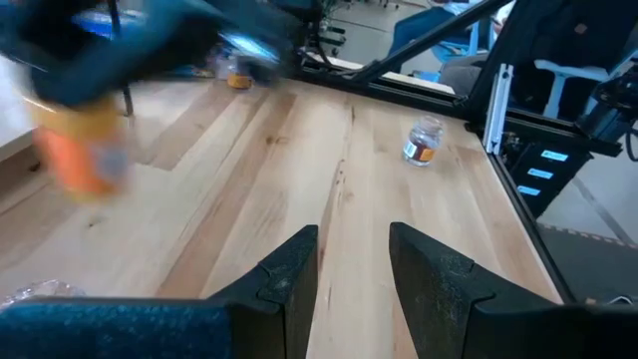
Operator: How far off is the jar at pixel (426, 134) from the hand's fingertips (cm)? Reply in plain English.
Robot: Straight-line range from the fingertips to the jar at pixel (426, 134): 35.0 cm.
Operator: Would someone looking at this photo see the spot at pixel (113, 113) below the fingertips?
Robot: No.
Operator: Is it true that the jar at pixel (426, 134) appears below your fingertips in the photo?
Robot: No.
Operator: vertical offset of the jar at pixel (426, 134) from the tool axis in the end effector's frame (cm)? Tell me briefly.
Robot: Move the gripper 3.1 cm down.
